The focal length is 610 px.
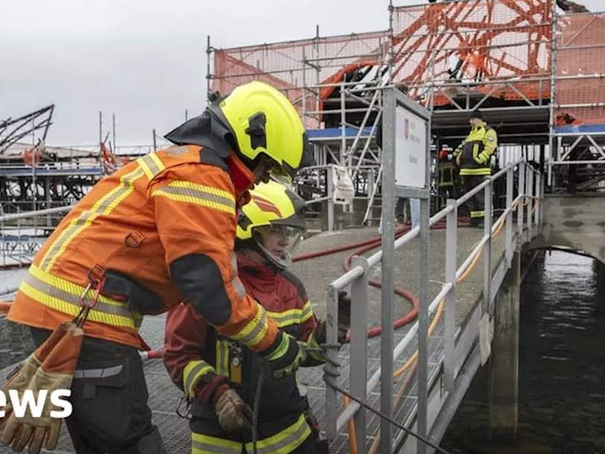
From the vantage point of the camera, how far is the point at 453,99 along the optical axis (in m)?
12.6

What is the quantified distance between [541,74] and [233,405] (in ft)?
36.5

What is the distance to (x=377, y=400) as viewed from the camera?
383cm

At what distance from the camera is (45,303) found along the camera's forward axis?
1941 millimetres

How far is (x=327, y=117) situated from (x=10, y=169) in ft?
51.4

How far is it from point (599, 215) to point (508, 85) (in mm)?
2913

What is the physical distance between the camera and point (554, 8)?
35.3 feet

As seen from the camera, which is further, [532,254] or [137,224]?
[532,254]

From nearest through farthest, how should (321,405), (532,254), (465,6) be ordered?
(321,405) < (465,6) < (532,254)

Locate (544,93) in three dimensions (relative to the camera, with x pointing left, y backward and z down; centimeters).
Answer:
(-480, -1218, -265)

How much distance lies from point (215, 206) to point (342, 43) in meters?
12.6

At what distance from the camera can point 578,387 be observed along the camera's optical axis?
11.6 meters

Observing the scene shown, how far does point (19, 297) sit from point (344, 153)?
1031 centimetres

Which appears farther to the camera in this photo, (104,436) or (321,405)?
(321,405)

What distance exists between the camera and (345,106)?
1410 cm

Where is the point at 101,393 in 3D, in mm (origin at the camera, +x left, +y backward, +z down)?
(640, -1957, 530)

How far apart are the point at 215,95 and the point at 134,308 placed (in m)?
0.79

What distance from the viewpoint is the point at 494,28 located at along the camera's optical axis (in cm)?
1225

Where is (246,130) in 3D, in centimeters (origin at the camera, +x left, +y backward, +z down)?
(18, -199, -31)

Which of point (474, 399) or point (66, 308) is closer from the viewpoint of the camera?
point (66, 308)

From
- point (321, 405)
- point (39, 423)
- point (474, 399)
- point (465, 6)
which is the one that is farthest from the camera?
point (465, 6)

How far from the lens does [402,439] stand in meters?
3.30

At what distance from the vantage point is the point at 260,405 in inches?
95.9
